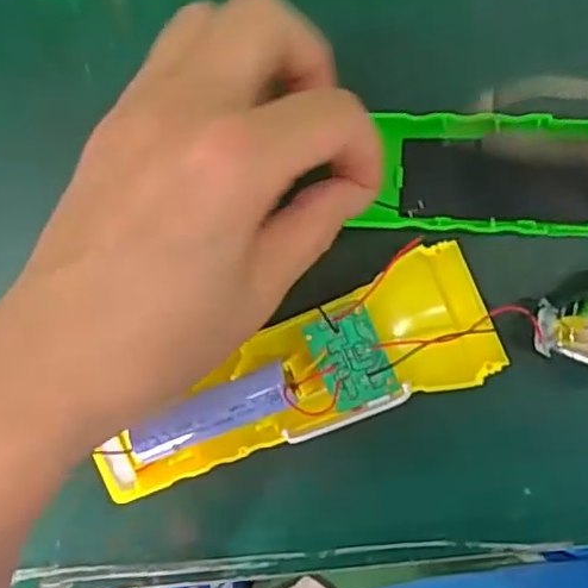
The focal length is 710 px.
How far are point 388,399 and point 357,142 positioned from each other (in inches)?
3.75

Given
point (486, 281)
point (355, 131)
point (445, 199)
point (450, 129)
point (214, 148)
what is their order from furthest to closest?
point (445, 199)
point (486, 281)
point (450, 129)
point (355, 131)
point (214, 148)

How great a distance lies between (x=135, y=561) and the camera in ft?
1.003

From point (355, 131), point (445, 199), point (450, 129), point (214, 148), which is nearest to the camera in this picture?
point (214, 148)

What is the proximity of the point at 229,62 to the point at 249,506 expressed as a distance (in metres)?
0.179

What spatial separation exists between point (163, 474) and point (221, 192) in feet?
0.485

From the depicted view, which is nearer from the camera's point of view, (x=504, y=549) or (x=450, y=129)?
(x=450, y=129)

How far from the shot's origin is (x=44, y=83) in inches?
11.49

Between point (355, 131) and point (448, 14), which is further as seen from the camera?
point (448, 14)

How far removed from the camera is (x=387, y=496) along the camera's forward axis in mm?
295

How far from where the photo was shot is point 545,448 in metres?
0.281

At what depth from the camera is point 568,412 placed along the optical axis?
0.913 ft

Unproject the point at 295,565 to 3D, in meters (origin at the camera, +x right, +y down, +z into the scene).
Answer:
(0.001, 0.111, 0.292)

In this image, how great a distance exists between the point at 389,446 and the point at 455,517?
38 millimetres

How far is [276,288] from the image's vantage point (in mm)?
212

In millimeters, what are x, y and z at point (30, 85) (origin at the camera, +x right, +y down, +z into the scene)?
(-109, -87, 293)

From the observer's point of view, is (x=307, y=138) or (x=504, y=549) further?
(x=504, y=549)

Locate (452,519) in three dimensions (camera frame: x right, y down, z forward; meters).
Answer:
(0.065, 0.092, 0.289)

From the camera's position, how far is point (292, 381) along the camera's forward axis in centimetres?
25.8

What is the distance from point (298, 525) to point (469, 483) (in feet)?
0.237

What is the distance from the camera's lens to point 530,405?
0.927 ft

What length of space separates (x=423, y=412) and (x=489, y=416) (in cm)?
2.7

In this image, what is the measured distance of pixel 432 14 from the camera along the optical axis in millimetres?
260
